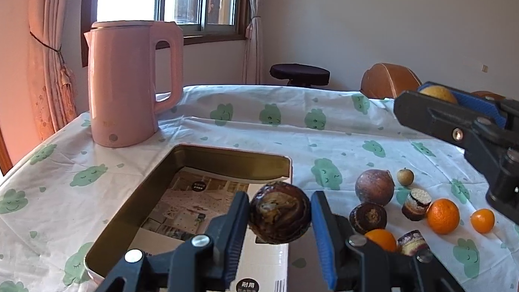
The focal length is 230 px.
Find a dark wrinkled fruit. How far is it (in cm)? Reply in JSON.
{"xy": [279, 211], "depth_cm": 11.4}
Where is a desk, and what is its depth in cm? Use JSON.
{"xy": [249, 124], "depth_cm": 42.8}
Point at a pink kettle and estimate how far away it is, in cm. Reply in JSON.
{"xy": [131, 83], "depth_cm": 31.2}
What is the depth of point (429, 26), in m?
1.938
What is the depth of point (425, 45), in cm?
204.6
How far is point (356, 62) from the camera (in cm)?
237.3
